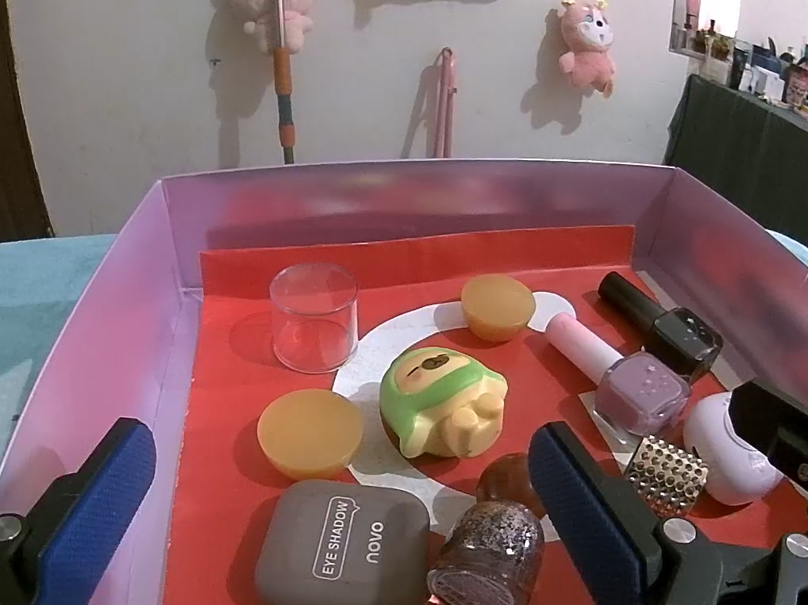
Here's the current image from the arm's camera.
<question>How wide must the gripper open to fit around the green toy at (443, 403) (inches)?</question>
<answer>around 1.8 in</answer>
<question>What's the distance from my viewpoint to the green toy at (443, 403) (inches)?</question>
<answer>around 6.2 in</answer>
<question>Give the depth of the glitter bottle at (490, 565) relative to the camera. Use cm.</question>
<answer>around 11.2 cm</answer>
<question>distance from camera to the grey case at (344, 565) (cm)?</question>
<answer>around 12.1 cm</answer>
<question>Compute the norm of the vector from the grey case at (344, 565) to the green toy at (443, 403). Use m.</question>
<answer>around 0.063 m</answer>
